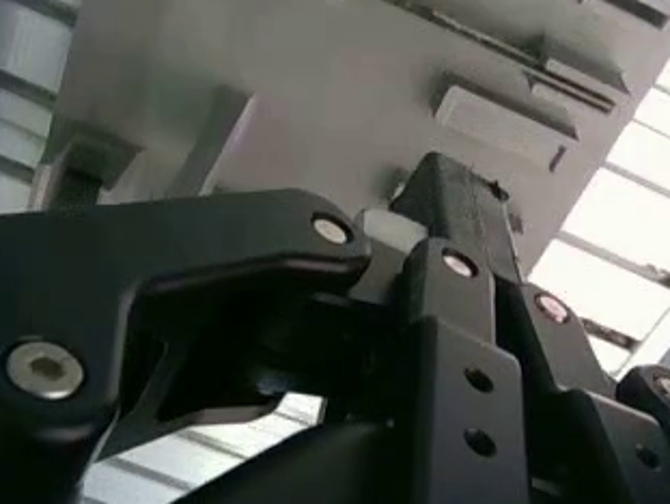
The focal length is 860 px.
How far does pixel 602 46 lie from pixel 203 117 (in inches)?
6.37

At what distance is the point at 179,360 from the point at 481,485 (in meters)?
0.043

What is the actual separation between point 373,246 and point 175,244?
38mm

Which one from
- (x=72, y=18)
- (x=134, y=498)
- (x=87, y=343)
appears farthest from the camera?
(x=134, y=498)

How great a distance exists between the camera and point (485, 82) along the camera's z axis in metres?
0.335

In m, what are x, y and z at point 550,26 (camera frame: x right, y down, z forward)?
(0.082, -0.086, 0.320)

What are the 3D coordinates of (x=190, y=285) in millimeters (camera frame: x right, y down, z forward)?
(-16, 4, 97)

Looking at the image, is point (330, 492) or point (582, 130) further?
point (582, 130)

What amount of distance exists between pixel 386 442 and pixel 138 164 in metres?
0.297

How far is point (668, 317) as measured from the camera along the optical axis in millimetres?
396

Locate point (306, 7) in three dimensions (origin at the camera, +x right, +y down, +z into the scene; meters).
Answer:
(-0.010, -0.093, 0.327)

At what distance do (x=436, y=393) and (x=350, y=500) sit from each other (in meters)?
0.014

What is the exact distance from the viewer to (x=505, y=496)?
79 mm

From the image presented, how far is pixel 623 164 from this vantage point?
356mm

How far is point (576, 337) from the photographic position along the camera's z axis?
0.123 m

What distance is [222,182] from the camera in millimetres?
370

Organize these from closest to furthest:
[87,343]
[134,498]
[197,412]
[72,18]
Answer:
[87,343] → [197,412] → [72,18] → [134,498]

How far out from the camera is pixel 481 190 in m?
0.164

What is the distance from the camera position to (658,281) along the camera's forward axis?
38.8 centimetres

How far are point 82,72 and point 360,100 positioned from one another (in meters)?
0.113

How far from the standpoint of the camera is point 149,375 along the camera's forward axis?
0.101 meters

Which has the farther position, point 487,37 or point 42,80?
point 42,80

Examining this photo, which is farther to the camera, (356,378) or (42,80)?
(42,80)
